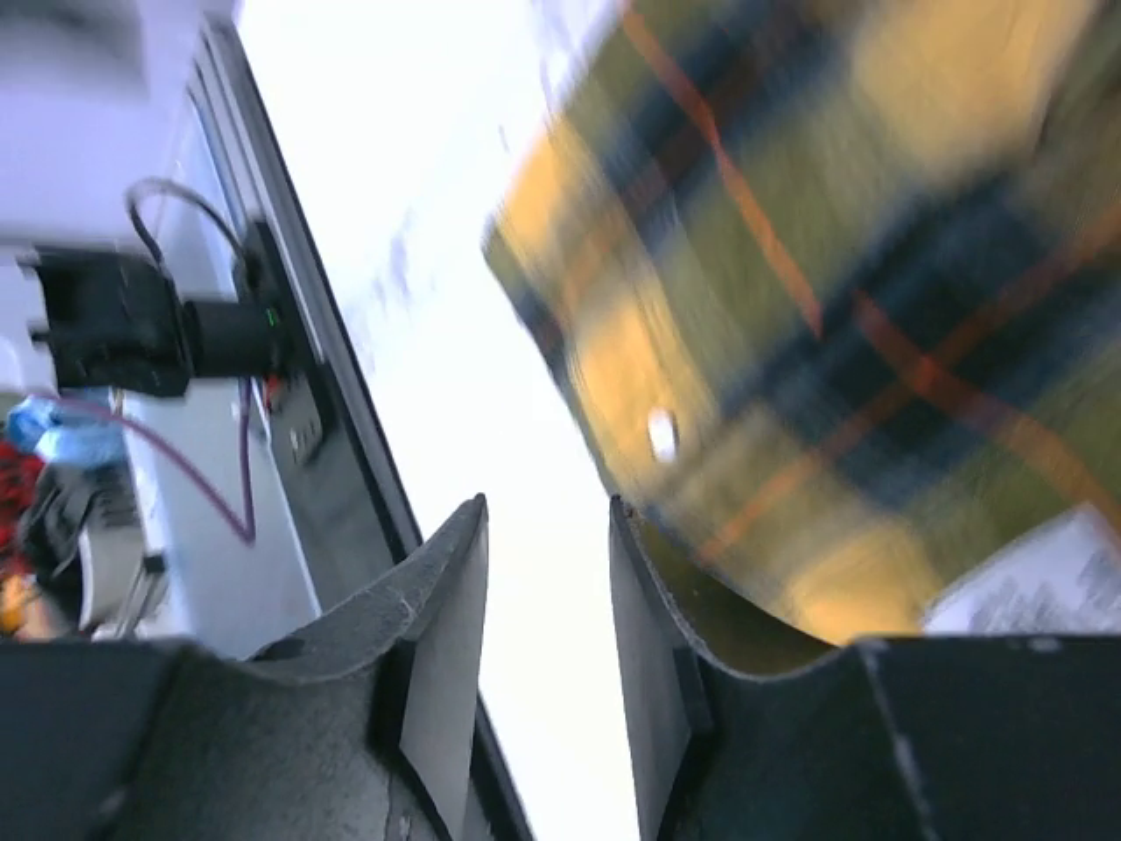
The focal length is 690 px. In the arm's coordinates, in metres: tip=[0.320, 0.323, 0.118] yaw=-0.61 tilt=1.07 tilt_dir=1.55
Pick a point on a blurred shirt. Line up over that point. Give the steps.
Blurred shirt: pixel (841, 316)
Spot straight below the gripper: (734, 481)
Offset right in the image ≈ 0.037 m
Offset up in the image ≈ 0.045 m
Image right, in the arm's axes = (cos(yaw), sin(yaw)) = (cos(-0.61), sin(-0.61)) = (0.820, -0.573)
Image up, in the arm's axes = (-sin(yaw), cos(yaw)) = (0.573, 0.820)
Move = offset right × image right + offset up × image up = 0.037 × (0.820, -0.573) + 0.045 × (0.573, 0.820) = (0.056, 0.016) m
Target = tip + move = (0.320, 0.323) + (0.056, 0.016) = (0.376, 0.339) m
Distance to move = √(0.056² + 0.016²) = 0.058 m
Already lined up (within 0.02 m)? 0.058 ≥ 0.02, so no
